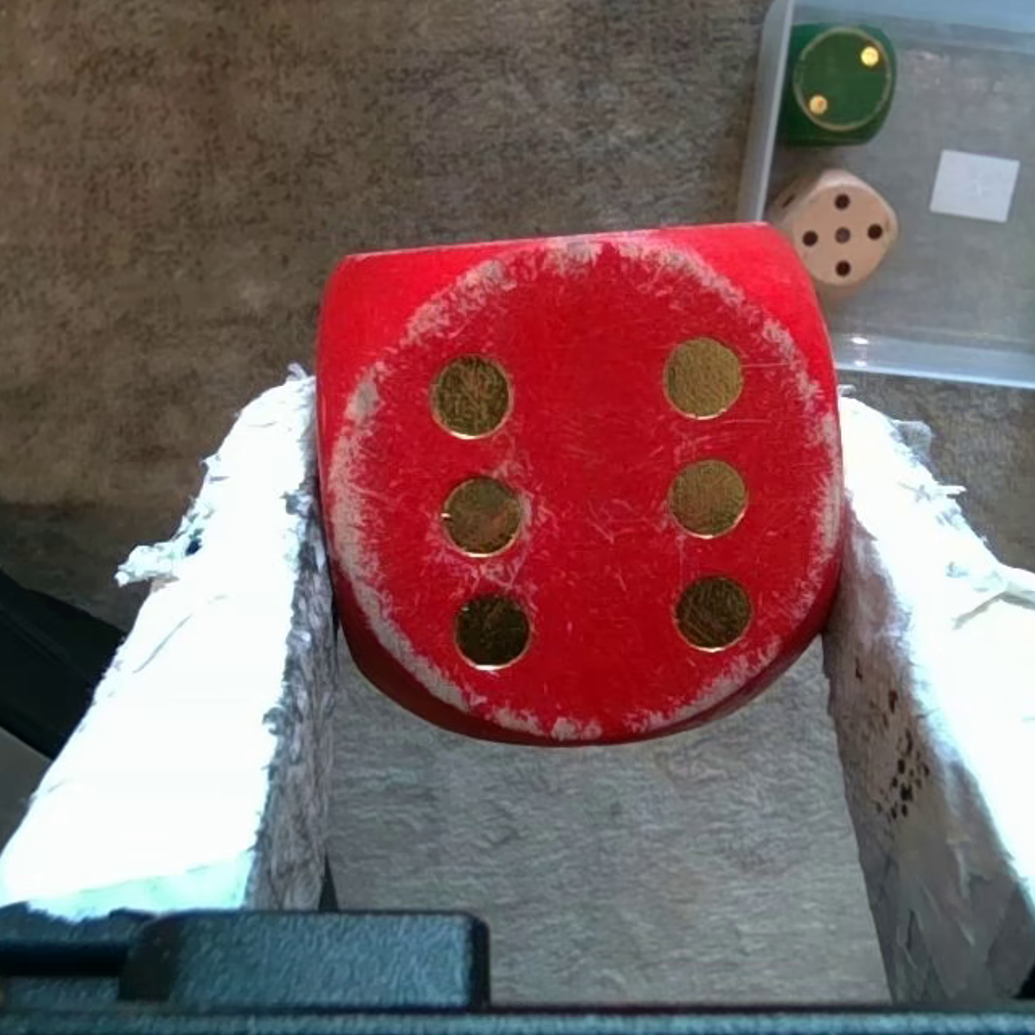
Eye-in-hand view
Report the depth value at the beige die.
48.5cm or so.

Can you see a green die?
yes

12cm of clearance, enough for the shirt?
I don't see any shirt in this image.

